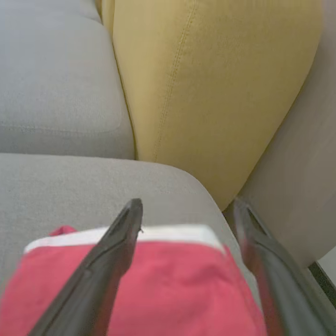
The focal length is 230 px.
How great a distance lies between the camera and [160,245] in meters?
0.244

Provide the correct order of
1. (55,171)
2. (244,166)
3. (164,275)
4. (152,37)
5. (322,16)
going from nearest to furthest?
(164,275), (55,171), (322,16), (152,37), (244,166)

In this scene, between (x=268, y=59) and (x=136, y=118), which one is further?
(x=136, y=118)

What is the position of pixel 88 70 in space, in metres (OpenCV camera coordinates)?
(-0.219, -0.270, 0.680)

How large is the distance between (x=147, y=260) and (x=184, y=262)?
0.126ft

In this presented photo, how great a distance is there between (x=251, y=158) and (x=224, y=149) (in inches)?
3.46

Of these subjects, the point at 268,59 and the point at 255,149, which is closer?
the point at 268,59

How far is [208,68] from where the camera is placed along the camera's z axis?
39.7 cm

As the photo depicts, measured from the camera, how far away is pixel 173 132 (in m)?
0.474

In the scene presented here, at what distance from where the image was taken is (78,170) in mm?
349

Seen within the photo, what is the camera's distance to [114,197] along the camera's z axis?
1.050ft

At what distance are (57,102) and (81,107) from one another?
4.6cm

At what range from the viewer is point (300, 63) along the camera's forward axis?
41.3 cm

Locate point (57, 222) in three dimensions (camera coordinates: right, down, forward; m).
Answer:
(-0.122, 0.060, 0.257)

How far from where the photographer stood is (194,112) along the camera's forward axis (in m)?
0.446

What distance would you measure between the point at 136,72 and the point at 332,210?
0.564 m

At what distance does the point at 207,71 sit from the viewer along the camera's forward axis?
40.0 cm

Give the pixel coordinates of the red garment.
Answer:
(180, 289)
